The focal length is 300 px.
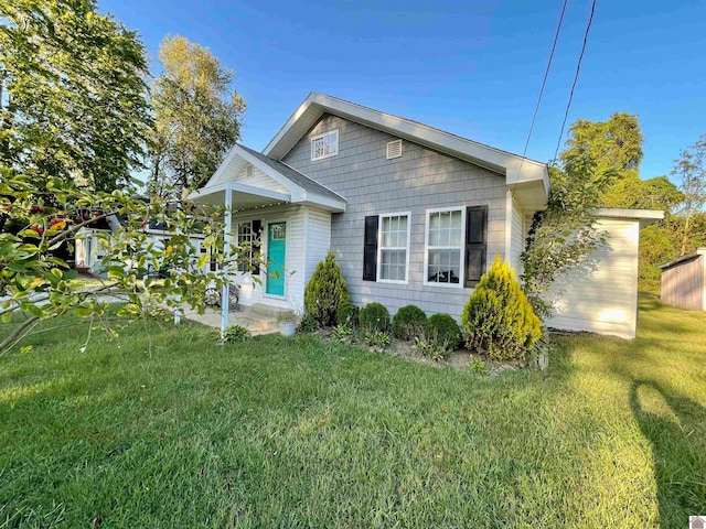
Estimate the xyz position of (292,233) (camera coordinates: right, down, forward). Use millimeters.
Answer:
(-1481, -774, 7453)

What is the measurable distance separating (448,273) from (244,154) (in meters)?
5.62

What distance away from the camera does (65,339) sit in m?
5.39

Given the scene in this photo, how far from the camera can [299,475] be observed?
2207 mm

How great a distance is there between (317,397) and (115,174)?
551 inches

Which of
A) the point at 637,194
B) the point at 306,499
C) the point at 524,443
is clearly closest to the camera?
the point at 306,499

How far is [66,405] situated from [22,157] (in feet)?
44.8

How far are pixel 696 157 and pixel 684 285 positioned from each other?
12.0 metres

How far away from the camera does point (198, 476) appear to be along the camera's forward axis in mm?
2166

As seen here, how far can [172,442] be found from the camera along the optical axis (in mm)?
2541

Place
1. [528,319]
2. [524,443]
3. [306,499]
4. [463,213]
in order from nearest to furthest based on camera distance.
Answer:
1. [306,499]
2. [524,443]
3. [528,319]
4. [463,213]

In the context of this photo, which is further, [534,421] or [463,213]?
[463,213]

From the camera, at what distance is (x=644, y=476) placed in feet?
7.51

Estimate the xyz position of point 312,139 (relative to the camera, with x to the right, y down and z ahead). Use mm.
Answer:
(-1089, -3388, 8188)

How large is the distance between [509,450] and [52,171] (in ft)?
55.9

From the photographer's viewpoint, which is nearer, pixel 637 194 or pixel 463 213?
pixel 463 213

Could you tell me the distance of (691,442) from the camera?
2766mm

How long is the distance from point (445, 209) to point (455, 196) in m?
0.31

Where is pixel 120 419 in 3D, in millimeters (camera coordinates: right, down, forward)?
(-2200, 1468, 2867)

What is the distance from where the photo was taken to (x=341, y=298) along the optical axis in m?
6.80

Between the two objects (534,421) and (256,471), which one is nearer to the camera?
(256,471)

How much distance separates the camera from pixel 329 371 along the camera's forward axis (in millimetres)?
4230

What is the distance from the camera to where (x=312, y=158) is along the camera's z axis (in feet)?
26.9
